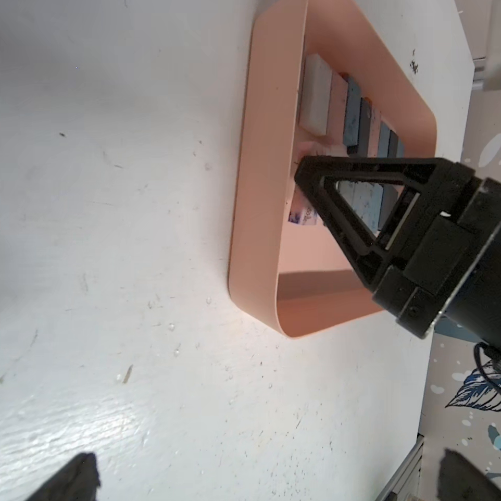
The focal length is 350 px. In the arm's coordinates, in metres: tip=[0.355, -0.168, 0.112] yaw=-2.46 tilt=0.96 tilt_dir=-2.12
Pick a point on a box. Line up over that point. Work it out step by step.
Box: at (255, 207)
Spot straight below the gripper: (87, 367)
Offset right in the picture ≈ 0.088 m
Offset up in the picture ≈ 0.061 m
Picture right, in the arm's axes = (cos(yaw), sin(yaw)) = (cos(-2.46), sin(-2.46)) = (-0.777, -0.630)
Picture up, in the arm's axes = (-sin(yaw), cos(yaw)) = (0.630, -0.777)
Move = offset right × picture right + offset up × picture up = 0.088 × (-0.777, -0.630) + 0.061 × (0.630, -0.777) = (-0.030, -0.103) m
Target = tip + move = (0.355, -0.168) + (-0.030, -0.103) = (0.325, -0.271) m
Length of the move = √((-0.030)² + (-0.103)²) = 0.107 m
Lined up to begin with (within 0.02 m)? 0.107 ≥ 0.02, so no
